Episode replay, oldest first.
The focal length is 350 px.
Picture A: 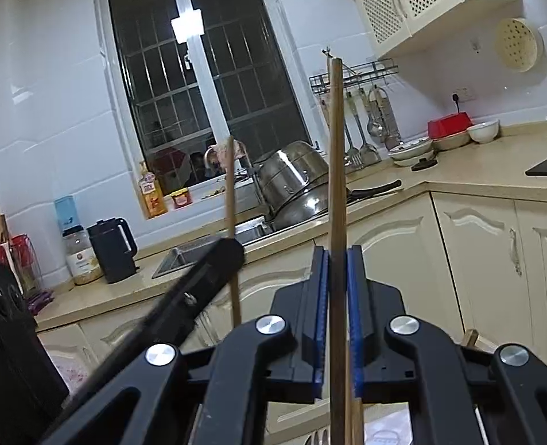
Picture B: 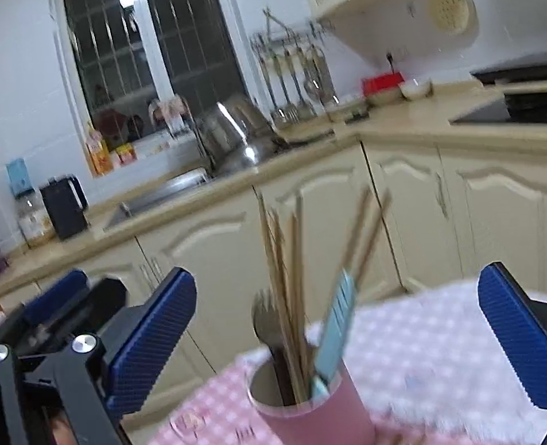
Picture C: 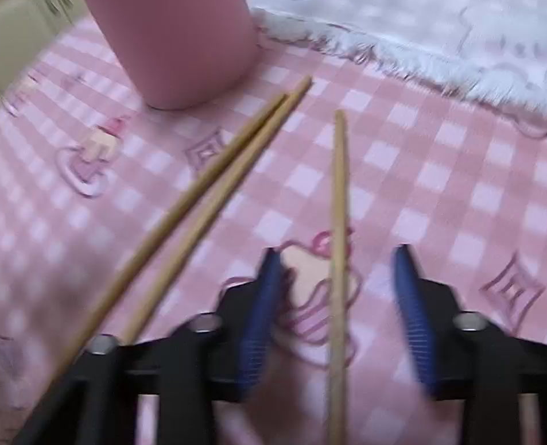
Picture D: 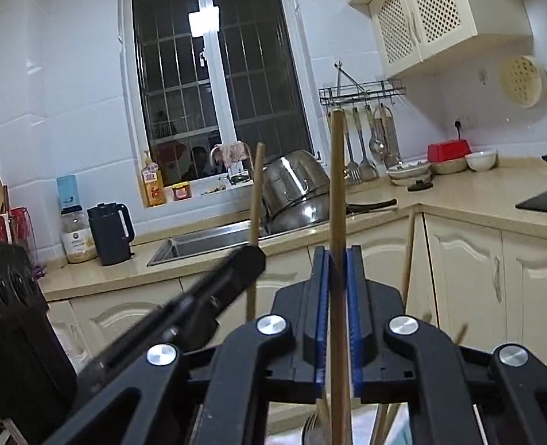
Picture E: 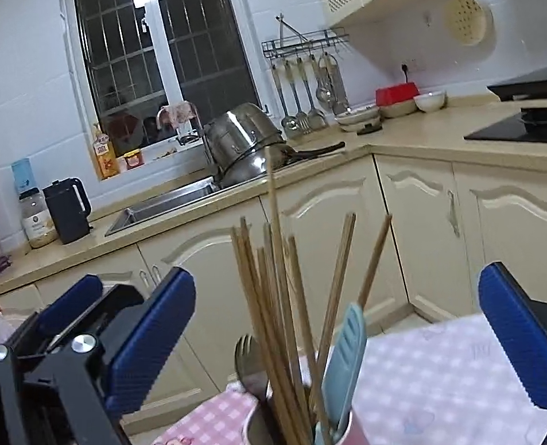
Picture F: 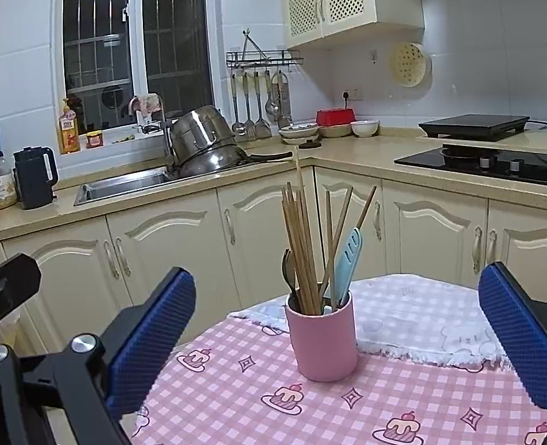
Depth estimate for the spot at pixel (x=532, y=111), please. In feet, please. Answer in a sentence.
The camera is 3.4 feet from the spot at pixel (x=532, y=111).
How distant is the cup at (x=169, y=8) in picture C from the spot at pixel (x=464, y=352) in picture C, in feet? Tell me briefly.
Somewhere around 0.6 feet.
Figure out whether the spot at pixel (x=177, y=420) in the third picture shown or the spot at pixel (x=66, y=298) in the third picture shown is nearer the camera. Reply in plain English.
Going with the spot at pixel (x=177, y=420) in the third picture shown.
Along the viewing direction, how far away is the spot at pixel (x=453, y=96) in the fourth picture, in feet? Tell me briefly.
5.2 feet or so.
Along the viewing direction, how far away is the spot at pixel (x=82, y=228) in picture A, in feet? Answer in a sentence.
The depth is 4.9 feet.
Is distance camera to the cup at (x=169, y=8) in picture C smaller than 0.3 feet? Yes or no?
No
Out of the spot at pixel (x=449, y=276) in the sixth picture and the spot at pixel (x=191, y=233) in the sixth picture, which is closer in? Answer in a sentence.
The spot at pixel (x=449, y=276) in the sixth picture sits closer.
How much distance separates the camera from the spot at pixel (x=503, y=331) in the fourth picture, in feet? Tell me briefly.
Somewhere near 2.8 feet.
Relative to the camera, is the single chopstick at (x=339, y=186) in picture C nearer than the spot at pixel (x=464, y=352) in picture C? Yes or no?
No
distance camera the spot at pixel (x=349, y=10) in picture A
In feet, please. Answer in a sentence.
It's roughly 5.1 feet from the lens.
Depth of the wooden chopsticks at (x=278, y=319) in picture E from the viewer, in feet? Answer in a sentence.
It's roughly 0.9 feet from the lens.
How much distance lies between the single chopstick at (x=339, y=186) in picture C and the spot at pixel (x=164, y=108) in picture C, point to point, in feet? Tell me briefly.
About 0.4 feet apart.
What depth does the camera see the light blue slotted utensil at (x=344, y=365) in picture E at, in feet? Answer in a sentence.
I'd say 0.7 feet.
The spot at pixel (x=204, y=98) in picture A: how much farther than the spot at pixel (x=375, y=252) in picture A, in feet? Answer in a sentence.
The spot at pixel (x=204, y=98) in picture A is farther by 1.6 feet.
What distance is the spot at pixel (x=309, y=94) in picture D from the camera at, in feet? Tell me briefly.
Somewhere near 5.6 feet.
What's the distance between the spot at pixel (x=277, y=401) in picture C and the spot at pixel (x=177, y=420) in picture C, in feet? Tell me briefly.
~0.2 feet
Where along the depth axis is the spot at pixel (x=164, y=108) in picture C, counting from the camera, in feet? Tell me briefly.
Maybe 0.6 feet.
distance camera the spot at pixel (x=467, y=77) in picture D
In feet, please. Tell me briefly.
Close to 4.7 feet.
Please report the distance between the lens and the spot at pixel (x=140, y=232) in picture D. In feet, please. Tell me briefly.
5.3 feet from the camera.
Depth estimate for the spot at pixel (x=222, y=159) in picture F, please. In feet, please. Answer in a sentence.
It's 4.8 feet away.
